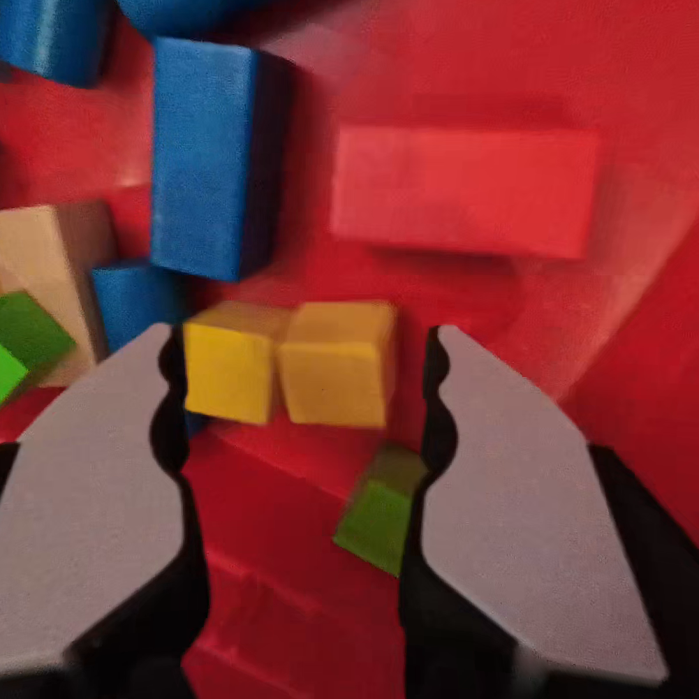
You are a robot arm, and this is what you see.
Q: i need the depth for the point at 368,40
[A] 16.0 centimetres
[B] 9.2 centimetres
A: [A]
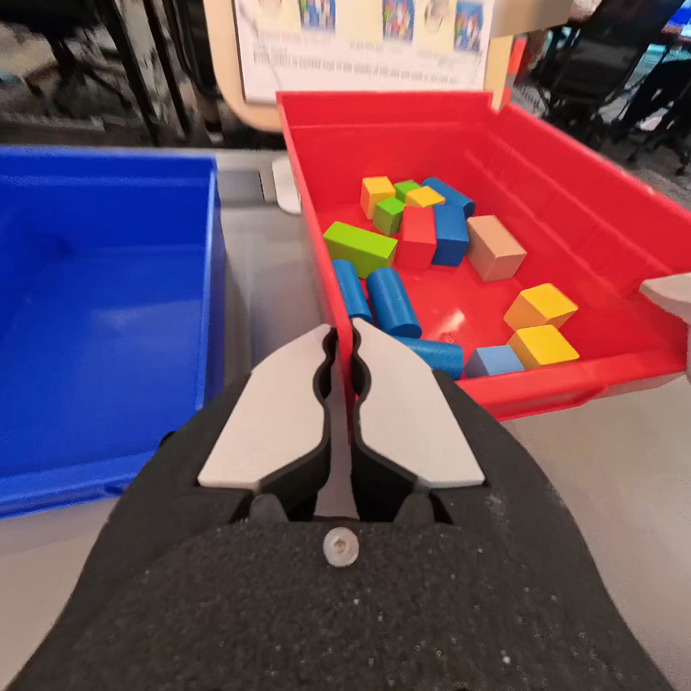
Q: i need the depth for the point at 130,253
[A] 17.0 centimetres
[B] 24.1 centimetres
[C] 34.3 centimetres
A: [C]
